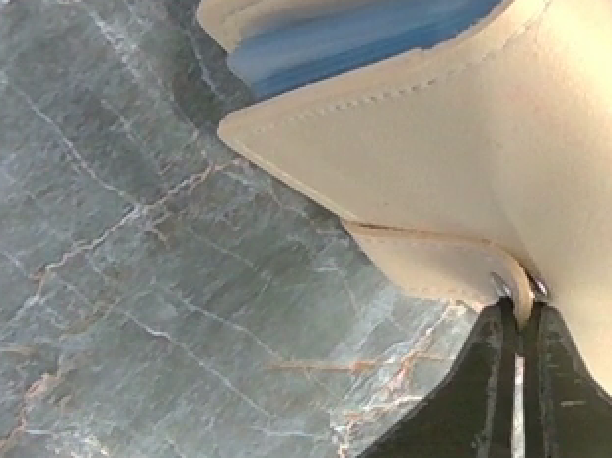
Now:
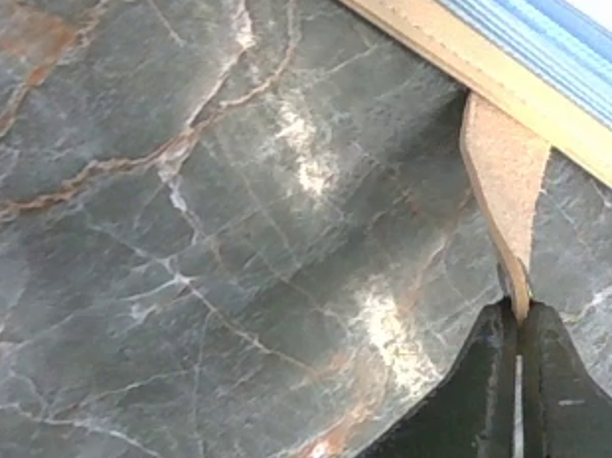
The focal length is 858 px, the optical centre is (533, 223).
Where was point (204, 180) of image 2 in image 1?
out of view
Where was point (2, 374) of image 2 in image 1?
out of view
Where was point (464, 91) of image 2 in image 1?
out of view
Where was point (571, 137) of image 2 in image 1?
out of view
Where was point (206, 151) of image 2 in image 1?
out of view
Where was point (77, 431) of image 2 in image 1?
out of view
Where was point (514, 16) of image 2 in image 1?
out of view
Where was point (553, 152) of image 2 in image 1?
out of view
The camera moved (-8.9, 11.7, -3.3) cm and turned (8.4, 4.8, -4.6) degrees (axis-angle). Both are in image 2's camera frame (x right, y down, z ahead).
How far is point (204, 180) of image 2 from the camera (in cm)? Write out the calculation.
Match in image 1: out of view, so can't triangulate
Depth ≈ 15.2 cm
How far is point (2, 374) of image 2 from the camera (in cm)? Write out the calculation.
Match in image 1: out of view, so can't triangulate
Depth ≈ 14.0 cm
